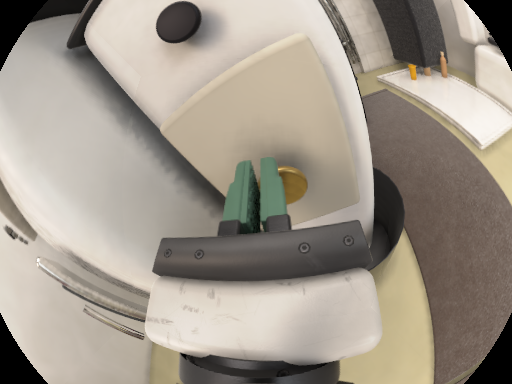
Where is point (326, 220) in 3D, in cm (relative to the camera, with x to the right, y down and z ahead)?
(14.4, 5.8, 32.4)

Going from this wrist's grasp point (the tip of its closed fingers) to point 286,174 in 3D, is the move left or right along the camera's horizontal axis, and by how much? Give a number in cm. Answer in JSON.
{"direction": "right", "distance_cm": 2.2}

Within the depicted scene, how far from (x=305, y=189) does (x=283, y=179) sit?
25mm

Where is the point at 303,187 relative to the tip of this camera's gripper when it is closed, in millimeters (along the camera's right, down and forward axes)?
(40, 6, 22)

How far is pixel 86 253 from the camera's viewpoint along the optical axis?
12.2cm

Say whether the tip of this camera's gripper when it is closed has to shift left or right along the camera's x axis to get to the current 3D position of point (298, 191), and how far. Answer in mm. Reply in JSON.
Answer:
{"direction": "right", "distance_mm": 36}

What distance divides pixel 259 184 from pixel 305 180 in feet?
0.136

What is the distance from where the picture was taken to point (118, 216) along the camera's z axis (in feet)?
0.471

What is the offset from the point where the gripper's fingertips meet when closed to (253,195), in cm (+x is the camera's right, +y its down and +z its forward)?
(-0.5, 1.3, -2.3)

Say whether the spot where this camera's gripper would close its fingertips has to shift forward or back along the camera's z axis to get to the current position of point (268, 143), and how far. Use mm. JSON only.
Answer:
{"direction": "forward", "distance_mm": 21}

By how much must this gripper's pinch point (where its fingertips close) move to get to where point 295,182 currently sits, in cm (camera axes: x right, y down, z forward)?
(3.2, 0.2, 1.8)

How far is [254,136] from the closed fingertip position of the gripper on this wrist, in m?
0.043

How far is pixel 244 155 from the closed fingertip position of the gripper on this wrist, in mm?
43

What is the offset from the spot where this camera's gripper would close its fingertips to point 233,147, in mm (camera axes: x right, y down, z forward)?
(-25, -31, 25)

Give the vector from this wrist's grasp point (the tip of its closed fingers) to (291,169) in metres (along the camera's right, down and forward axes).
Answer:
(0.026, -0.008, 0.010)

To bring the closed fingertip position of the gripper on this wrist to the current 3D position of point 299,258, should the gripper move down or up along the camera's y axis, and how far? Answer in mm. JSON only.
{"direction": "down", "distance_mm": 35}

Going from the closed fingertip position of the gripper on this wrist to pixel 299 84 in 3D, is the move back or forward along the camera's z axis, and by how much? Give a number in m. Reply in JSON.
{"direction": "back", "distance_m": 0.020}

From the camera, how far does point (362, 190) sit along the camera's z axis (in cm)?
26.0

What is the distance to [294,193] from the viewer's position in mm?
159

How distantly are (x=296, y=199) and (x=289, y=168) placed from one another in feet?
0.125
